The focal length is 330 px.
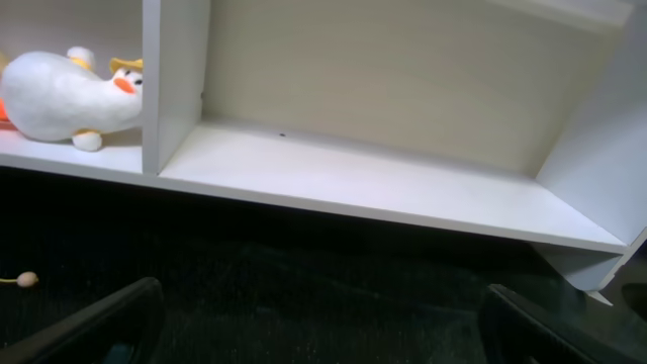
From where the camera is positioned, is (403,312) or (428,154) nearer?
(403,312)

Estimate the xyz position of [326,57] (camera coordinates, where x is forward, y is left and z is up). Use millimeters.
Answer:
(457, -6, 177)

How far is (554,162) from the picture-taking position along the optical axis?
54.8 cm

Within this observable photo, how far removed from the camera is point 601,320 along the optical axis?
407mm

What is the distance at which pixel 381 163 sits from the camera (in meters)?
0.450

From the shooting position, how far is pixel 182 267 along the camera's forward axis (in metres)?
0.331

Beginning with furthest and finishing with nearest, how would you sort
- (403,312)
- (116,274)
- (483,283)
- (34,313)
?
(483,283)
(403,312)
(116,274)
(34,313)

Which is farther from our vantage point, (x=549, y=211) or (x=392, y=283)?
(x=549, y=211)

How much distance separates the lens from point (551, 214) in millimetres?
446

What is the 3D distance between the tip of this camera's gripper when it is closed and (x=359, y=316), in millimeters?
246

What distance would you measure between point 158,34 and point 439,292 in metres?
0.381

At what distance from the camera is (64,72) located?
293 mm

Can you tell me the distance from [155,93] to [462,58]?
412mm

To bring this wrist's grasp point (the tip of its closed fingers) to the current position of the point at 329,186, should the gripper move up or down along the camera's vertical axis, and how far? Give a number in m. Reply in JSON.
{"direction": "up", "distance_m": 0.029}

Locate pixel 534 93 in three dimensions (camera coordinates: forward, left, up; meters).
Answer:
(0.512, -0.331, 0.143)

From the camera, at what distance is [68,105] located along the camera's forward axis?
0.953 feet

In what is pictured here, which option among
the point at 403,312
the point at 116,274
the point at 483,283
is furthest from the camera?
the point at 483,283

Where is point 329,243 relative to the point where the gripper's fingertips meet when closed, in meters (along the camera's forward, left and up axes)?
(0.327, -0.009, -0.044)

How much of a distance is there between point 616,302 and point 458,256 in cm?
22.1

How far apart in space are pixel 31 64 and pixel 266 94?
25.6cm

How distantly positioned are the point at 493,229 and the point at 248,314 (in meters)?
0.276

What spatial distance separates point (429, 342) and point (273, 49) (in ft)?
1.298

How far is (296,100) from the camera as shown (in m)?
0.481

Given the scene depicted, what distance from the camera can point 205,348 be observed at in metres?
0.257

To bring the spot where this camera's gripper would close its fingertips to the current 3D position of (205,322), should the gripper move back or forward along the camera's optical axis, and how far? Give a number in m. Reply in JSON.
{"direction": "forward", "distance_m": 0.180}

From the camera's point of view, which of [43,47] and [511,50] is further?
[511,50]

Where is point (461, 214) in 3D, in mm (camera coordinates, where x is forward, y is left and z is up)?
(368, -156, -33)
